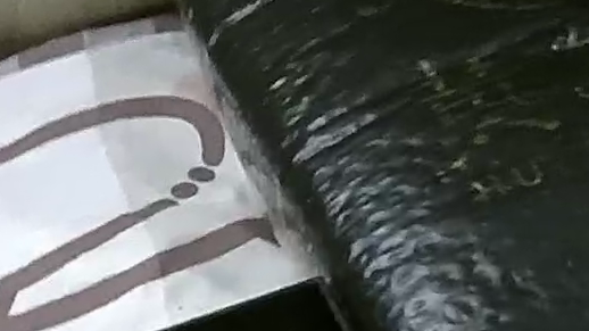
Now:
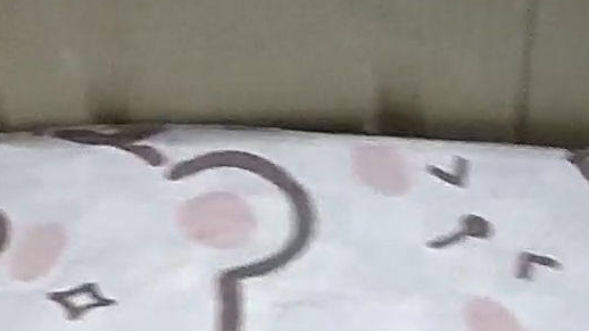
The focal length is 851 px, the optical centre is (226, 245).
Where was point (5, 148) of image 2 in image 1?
out of view
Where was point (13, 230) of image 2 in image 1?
out of view
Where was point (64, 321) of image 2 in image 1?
out of view
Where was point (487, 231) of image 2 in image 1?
out of view
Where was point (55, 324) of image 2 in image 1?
out of view
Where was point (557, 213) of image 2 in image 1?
out of view
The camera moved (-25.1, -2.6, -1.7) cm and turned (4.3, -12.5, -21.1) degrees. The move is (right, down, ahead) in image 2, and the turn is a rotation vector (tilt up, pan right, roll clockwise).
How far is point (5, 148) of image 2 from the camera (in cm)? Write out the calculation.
Match in image 1: out of view, so can't triangulate
Depth ~ 56.2 cm
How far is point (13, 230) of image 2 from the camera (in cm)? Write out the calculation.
Match in image 1: out of view, so can't triangulate
Depth ~ 50.8 cm
